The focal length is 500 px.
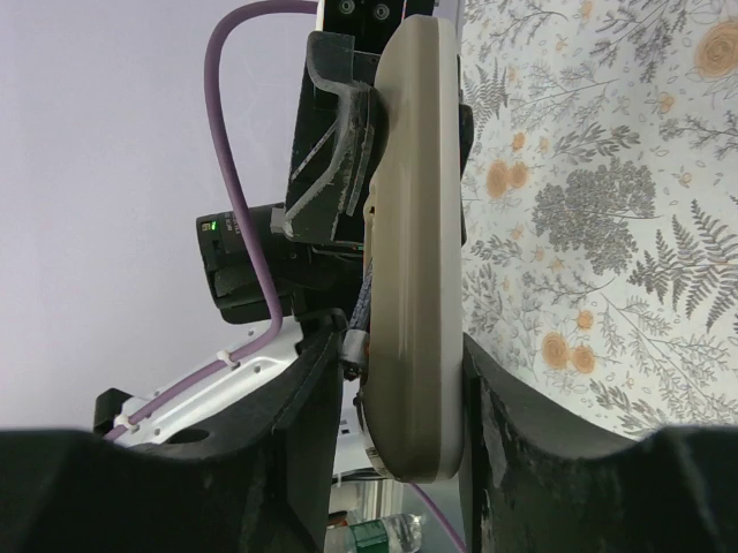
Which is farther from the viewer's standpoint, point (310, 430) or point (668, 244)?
point (668, 244)

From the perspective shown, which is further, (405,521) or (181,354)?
(405,521)

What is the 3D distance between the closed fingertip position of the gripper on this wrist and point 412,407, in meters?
0.042

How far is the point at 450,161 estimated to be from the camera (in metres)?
0.128

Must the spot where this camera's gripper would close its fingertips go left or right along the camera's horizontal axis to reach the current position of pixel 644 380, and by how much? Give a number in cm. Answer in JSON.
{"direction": "right", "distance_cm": 22.9}

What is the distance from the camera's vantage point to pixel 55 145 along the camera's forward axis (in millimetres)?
628

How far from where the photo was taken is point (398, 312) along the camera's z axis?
4.60 inches

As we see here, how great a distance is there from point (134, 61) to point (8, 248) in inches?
10.92

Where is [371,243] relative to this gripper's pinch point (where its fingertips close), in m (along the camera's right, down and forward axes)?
(-0.007, -0.030, 0.000)

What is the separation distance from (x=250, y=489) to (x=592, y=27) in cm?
53.0

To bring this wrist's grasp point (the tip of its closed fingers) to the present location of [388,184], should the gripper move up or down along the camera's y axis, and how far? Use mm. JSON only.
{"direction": "up", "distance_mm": 45}

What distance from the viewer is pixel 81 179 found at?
2.116ft

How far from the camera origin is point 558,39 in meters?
0.501

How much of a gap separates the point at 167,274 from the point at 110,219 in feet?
0.331

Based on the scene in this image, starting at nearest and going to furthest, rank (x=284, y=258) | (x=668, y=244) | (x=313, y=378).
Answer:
(x=313, y=378), (x=284, y=258), (x=668, y=244)

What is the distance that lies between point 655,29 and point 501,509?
1.503 feet

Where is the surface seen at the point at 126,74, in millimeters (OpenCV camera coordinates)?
(-299, -251, 635)

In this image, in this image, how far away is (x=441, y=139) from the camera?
0.130 metres

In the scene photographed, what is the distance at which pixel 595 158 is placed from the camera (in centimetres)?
46.0

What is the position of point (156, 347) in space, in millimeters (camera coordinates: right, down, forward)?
(-301, 101, 726)

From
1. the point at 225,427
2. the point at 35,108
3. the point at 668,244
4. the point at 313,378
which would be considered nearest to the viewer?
the point at 225,427

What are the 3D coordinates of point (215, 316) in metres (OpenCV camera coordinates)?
(-0.224, 0.059, 0.745)

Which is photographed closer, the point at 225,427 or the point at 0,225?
the point at 225,427

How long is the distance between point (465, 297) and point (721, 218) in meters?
0.357

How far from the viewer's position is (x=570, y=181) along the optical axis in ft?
1.610

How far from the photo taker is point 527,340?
0.556 metres

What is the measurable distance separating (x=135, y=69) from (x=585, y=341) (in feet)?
2.027
